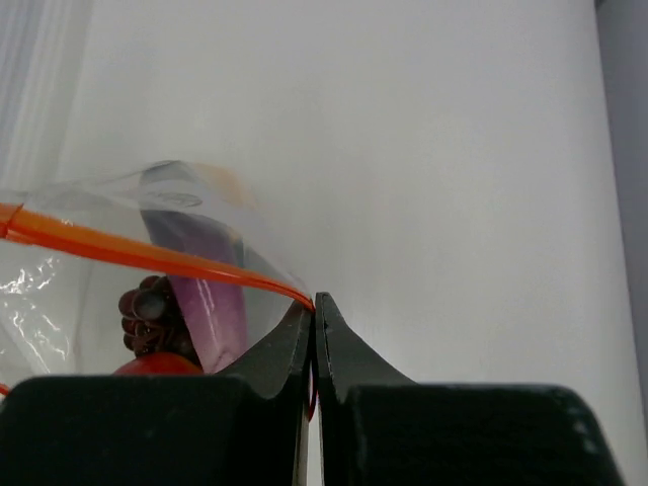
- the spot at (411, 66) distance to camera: 48.7 cm.
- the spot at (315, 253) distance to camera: 41.8 cm.
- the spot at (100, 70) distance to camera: 42.0 cm.
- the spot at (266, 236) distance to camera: 41.3 cm.
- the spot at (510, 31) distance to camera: 52.7 cm.
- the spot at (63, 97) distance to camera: 40.7 cm.
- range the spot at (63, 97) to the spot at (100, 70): 4.8 cm.
